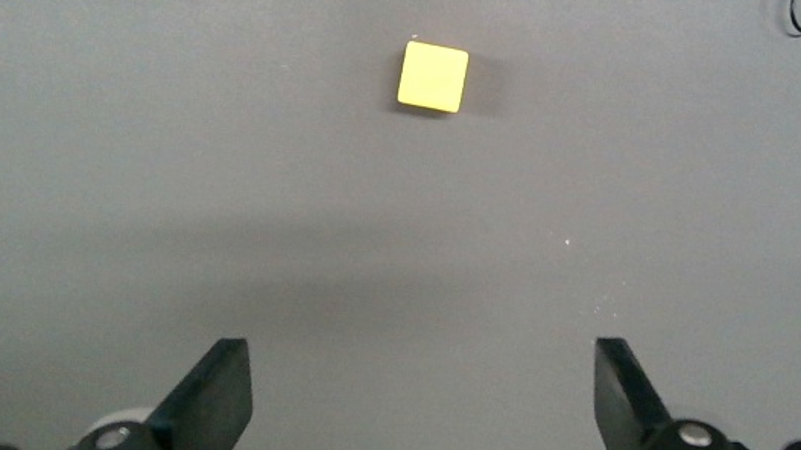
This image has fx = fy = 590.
- Tell me how wide the block is.
- 5.1 centimetres
